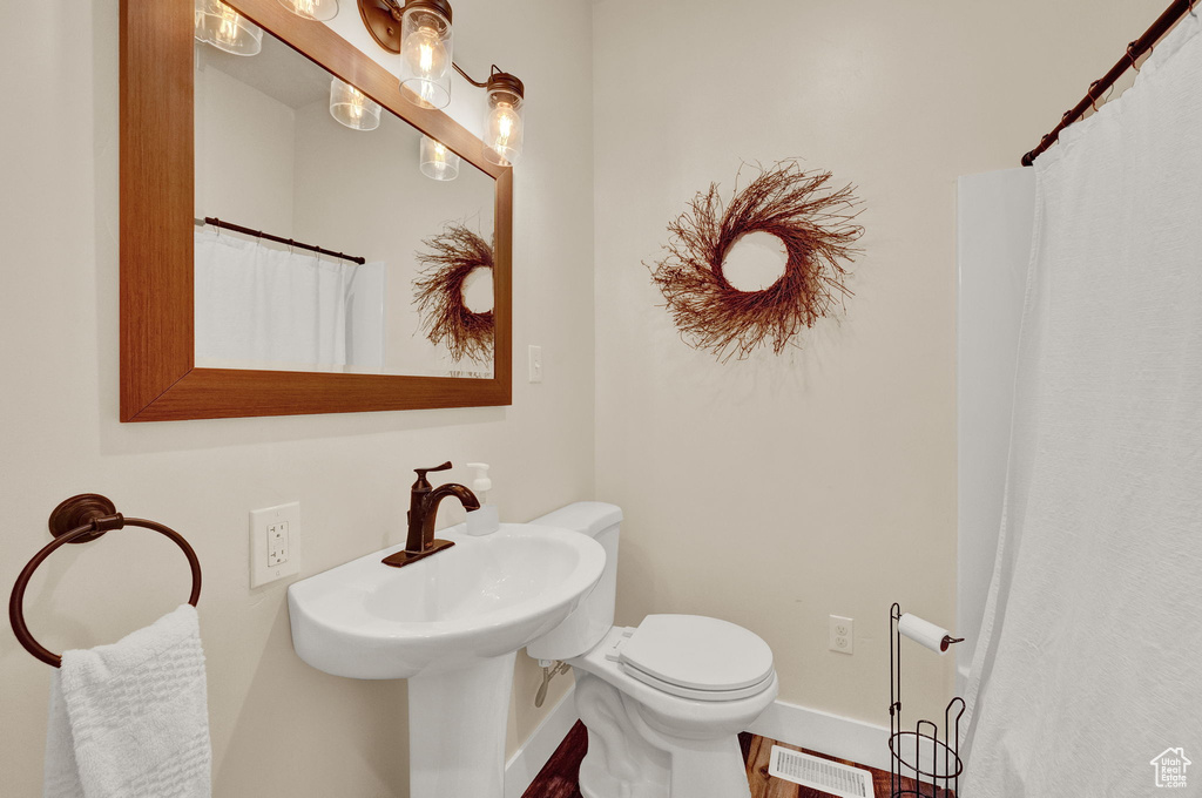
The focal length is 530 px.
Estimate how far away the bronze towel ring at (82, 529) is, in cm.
63.4
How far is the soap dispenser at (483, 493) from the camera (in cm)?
120.6
